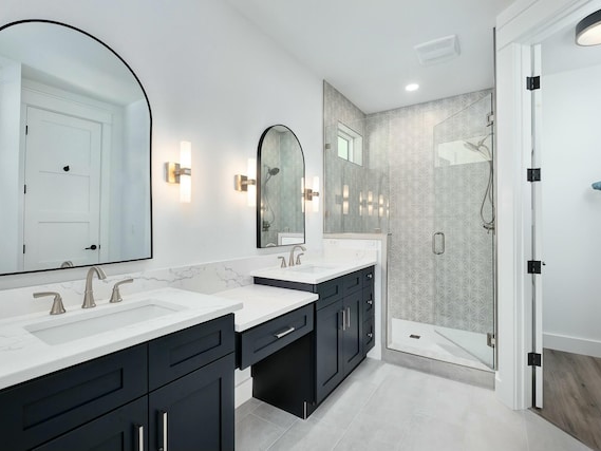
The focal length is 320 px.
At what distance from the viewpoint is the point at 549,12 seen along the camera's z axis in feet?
6.13

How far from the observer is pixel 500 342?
2.27 m

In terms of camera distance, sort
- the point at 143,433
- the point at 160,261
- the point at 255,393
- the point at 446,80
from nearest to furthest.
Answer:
the point at 143,433, the point at 160,261, the point at 255,393, the point at 446,80

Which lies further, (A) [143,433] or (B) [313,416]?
(B) [313,416]

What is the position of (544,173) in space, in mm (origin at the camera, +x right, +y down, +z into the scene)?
(2381, -505, 3084)

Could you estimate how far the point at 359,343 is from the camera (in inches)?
104

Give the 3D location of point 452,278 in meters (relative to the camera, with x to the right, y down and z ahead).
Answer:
(1.52, 0.53, 3.15)

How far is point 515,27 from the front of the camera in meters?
2.11

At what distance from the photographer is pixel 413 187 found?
3849 mm

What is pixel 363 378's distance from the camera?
8.37 ft

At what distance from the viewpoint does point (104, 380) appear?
0.96 m

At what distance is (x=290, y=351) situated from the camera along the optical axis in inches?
82.7

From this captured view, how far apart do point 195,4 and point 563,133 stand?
3.33 m

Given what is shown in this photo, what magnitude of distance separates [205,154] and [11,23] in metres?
0.99

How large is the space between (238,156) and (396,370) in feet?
7.18

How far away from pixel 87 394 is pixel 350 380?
2.03 metres

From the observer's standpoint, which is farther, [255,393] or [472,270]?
[472,270]

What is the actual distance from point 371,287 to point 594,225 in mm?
2090

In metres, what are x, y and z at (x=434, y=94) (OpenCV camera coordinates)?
(1.54, -1.51, 3.64)

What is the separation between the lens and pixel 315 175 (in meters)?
3.20

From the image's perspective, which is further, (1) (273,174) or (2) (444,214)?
(2) (444,214)

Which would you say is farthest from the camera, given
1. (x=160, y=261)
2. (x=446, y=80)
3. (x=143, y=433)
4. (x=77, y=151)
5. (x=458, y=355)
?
(x=446, y=80)

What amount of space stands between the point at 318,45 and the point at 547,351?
3.52 m
